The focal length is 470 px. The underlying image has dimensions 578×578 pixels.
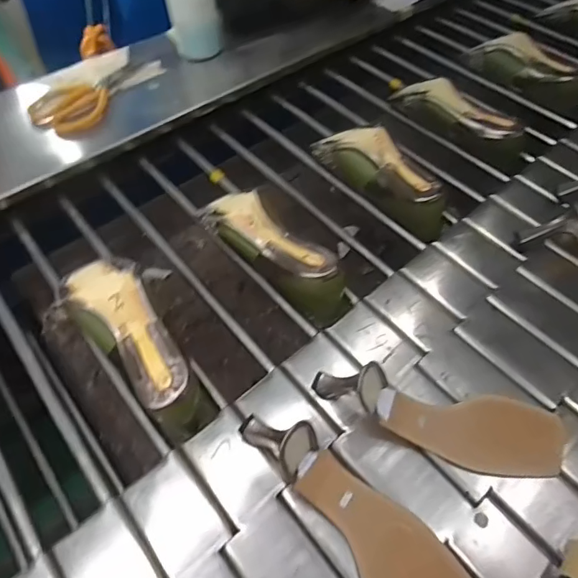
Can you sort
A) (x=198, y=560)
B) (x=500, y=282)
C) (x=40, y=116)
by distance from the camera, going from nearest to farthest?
1. (x=198, y=560)
2. (x=500, y=282)
3. (x=40, y=116)

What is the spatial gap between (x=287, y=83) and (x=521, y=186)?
44.1 centimetres

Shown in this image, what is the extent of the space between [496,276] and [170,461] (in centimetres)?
42.2

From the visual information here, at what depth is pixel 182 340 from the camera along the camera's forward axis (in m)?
0.728

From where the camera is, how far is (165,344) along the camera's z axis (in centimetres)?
46.8

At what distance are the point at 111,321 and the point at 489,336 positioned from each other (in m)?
0.409

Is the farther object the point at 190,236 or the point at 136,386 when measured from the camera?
the point at 190,236

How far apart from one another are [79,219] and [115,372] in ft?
0.825

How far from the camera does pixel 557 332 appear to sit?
1.690 feet

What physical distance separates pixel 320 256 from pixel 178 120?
387mm

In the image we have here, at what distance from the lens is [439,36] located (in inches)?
33.48

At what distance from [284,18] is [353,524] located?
792 mm

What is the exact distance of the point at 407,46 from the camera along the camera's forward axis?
2.875 ft

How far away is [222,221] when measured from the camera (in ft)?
1.798

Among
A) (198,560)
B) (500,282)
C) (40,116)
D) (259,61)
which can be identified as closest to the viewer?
(198,560)

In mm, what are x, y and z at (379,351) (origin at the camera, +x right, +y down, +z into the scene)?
(100, 68, 514)

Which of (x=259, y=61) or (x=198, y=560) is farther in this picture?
(x=259, y=61)

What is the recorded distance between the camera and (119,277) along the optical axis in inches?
19.48

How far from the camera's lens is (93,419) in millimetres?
683

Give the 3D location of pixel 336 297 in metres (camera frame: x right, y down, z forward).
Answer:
(0.054, 0.009, 0.527)

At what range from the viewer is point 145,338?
47.2 centimetres

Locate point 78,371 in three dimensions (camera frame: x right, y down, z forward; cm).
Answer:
(-30.0, 11.6, 68.9)

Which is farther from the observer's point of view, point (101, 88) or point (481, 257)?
point (101, 88)
